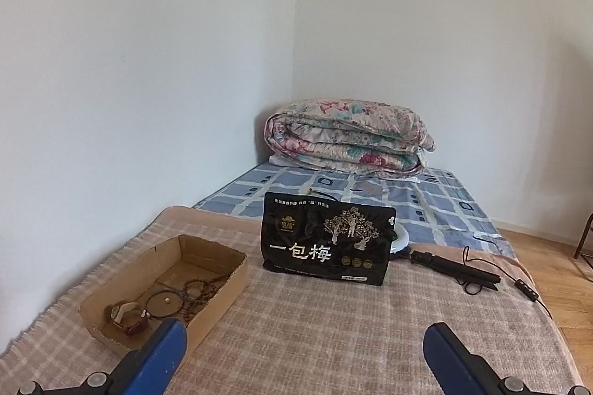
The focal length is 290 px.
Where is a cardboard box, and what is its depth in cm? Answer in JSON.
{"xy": [182, 258], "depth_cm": 54.0}
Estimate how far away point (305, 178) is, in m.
1.138
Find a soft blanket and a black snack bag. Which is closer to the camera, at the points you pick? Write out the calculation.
Soft blanket: at (350, 137), depth ≈ 117.6 cm
Black snack bag: at (311, 235), depth ≈ 51.4 cm
Depths: 51.4 < 117.6
Answer: black snack bag
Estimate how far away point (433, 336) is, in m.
0.099
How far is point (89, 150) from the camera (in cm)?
43.5
